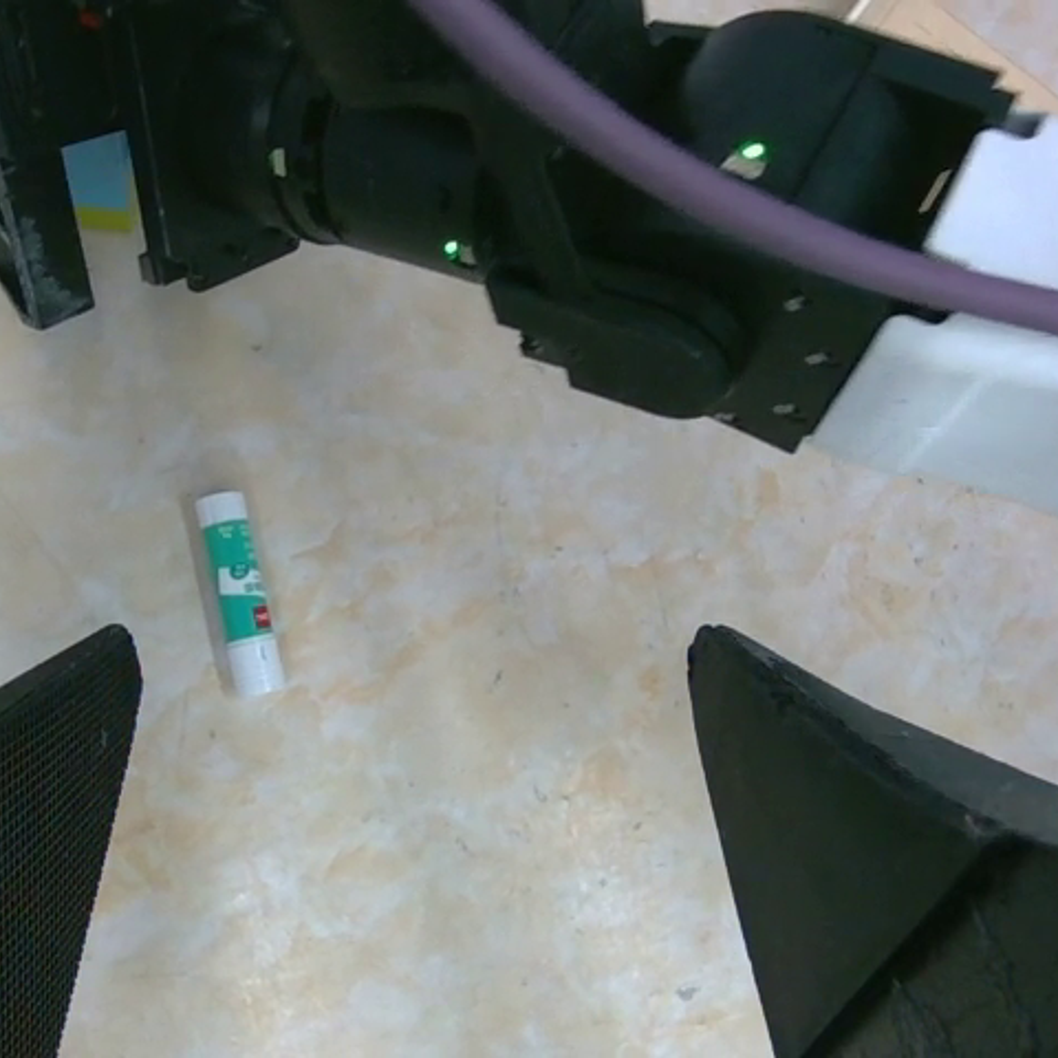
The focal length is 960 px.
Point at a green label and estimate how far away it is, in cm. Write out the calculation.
Position in the image: (225, 538)
Edges: (227, 524), (250, 638)
Apparent size = √((250 - 227)² + (638 - 524)²) = 116 px
Actual size ≈ 4.6 cm
Depth = focal length · actual size / apparent size = 960 · 4.6 / 116 = 38.1 cm
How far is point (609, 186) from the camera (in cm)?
19.4
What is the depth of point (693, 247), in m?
0.186
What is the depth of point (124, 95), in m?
0.264
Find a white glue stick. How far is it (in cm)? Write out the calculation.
Position in the image: (252, 651)
Edges: (219, 495), (261, 693)
Apparent size = √((261 - 219)² + (693 - 495)²) = 202 px
Actual size ≈ 8.0 cm
Depth = focal length · actual size / apparent size = 960 · 8.0 / 202 = 38.0 cm
